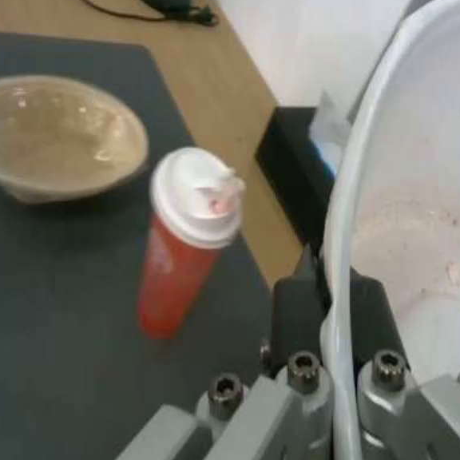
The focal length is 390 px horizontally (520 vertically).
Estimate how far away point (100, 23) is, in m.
0.72
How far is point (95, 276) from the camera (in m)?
0.50
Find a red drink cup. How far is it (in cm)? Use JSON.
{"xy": [196, 190], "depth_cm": 38.6}
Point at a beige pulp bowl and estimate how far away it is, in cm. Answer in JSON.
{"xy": [49, 138], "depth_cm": 53.0}
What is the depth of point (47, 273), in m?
0.48
